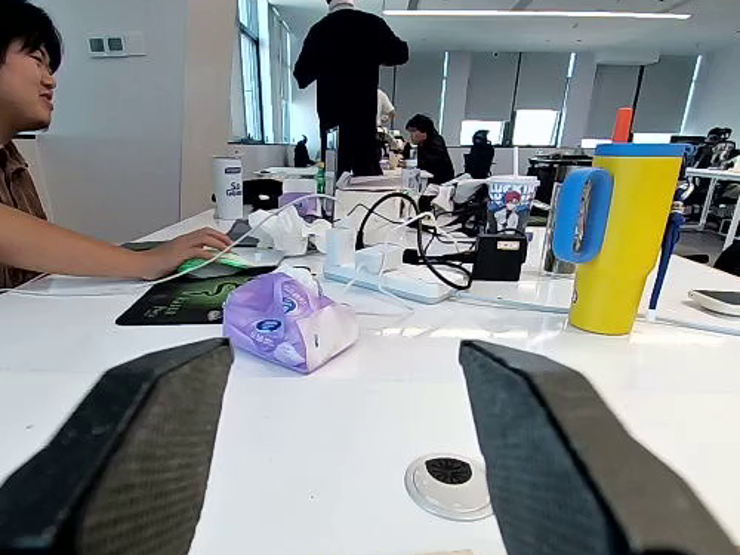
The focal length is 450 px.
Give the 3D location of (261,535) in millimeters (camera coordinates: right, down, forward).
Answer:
(-56, 134, 218)

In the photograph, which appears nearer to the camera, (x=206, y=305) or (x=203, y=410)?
(x=203, y=410)

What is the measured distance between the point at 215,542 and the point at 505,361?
20.7 cm

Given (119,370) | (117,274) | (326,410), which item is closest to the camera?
(119,370)

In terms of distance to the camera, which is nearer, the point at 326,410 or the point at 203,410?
the point at 203,410

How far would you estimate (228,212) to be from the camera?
48.31 inches

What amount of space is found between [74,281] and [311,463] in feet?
1.797

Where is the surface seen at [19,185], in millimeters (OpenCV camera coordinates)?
(-680, -178, 849)

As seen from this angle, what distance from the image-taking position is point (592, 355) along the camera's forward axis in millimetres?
457

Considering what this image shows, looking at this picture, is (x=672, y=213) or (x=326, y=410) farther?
(x=672, y=213)

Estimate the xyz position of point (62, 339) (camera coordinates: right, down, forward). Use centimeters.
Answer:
(-31.1, 6.3, 43.1)

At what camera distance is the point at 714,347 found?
0.490m

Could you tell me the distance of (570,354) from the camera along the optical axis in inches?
18.06

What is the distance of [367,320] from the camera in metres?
0.521

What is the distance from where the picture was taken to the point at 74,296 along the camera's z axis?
22.31 inches

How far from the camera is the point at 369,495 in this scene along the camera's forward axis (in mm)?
251

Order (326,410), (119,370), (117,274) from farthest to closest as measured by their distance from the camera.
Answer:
(117,274) → (326,410) → (119,370)

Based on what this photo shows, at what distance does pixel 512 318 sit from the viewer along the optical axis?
549mm

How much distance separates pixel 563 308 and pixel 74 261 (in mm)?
664

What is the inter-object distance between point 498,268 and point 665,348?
285 mm

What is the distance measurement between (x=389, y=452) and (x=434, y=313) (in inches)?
11.10

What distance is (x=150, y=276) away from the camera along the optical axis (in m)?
0.644
